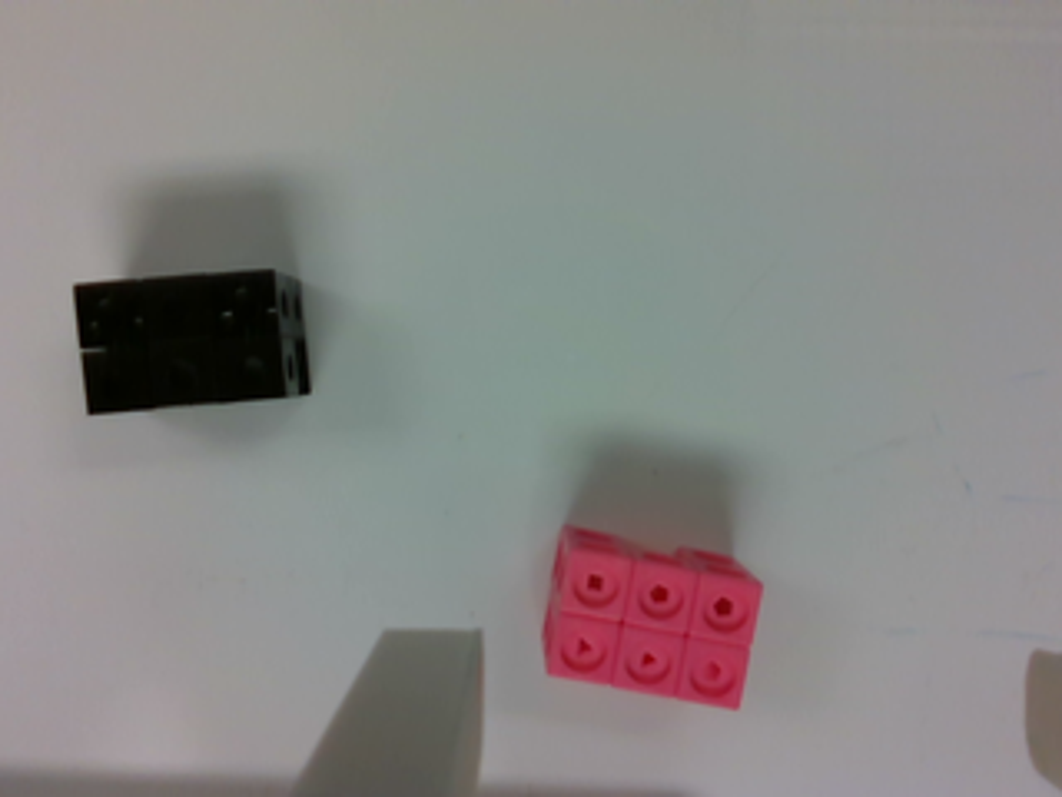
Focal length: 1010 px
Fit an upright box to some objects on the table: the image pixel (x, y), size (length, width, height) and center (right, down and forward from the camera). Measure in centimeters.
- black plastic block: [247, 303]; [2.3, 1.9, 3.5]; [-8.2, -2.8, 31.8] cm
- black plastic block: [263, 366]; [2.1, 1.7, 3.5]; [-8.2, -0.9, 31.9] cm
- pink plastic block: [592, 569]; [2.2, 2.2, 3.9]; [1.8, 5.3, 32.3] cm
- pink plastic block: [725, 596]; [2.2, 2.1, 4.0]; [5.7, 6.0, 32.5] cm

